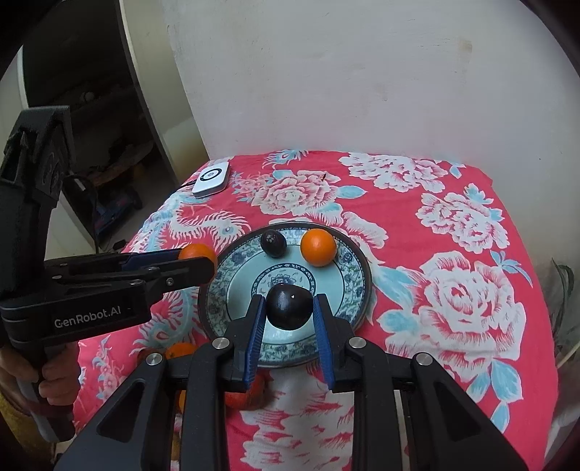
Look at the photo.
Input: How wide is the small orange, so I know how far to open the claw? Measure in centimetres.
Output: 3.1cm
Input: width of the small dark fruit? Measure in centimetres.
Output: 2.5cm
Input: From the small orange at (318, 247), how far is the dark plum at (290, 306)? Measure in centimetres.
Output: 7.8cm
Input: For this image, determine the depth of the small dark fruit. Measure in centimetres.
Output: 20.6cm
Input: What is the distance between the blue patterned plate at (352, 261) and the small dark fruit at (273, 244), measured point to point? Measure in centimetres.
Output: 7.3cm
